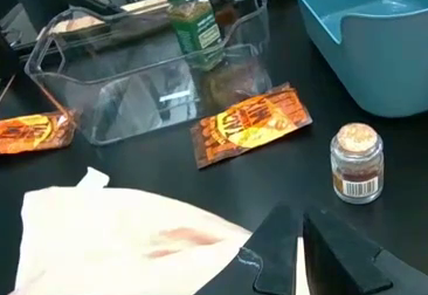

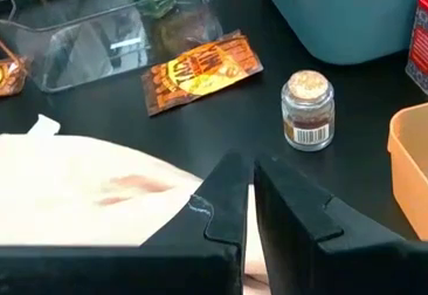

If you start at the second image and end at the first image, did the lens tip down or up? up
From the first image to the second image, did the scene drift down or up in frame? up
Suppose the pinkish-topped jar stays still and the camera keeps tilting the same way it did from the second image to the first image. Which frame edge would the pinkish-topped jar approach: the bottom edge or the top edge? the bottom edge
